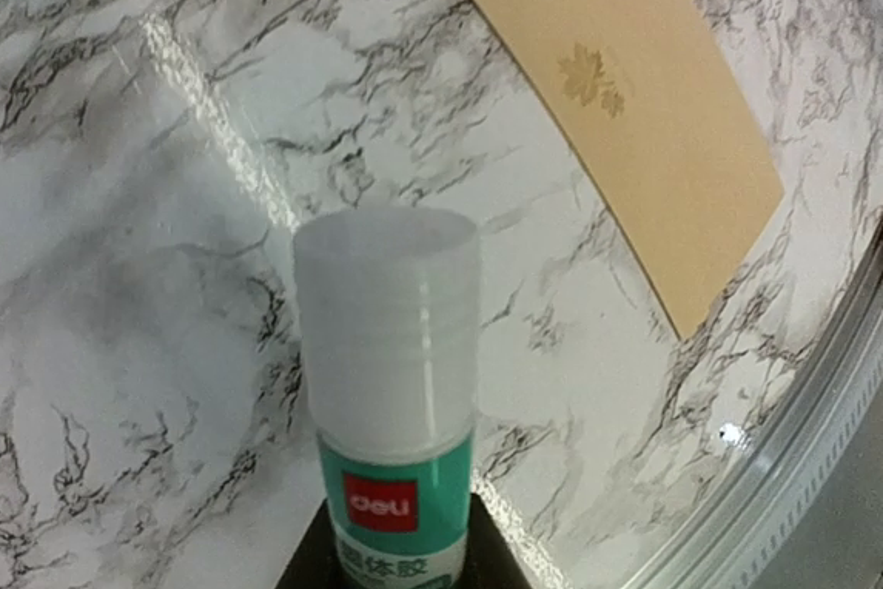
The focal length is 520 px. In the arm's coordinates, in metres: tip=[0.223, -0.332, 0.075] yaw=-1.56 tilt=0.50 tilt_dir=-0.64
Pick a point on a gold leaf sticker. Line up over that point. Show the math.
Gold leaf sticker: at (586, 82)
Going straight down, the gripper lands at: (336, 409)
Error right in the image ≈ 0.095 m
Error up in the image ≈ 0.110 m
Image right, in the arm's axes = (cos(yaw), sin(yaw)) = (cos(-1.56), sin(-1.56)) = (0.011, -1.000)
Image up, in the arm's axes = (-sin(yaw), cos(yaw)) = (1.000, 0.011)
Move = error right × image right + error up × image up = 0.095 × (0.011, -1.000) + 0.110 × (1.000, 0.011) = (0.111, -0.094) m
New position = tip + move = (0.223, -0.332) + (0.111, -0.094) = (0.334, -0.426) m
Length of the move = √(0.111² + (-0.094)²) = 0.145 m
Lined up before moving (within 0.02 m)? 0.145 ≥ 0.02, so no
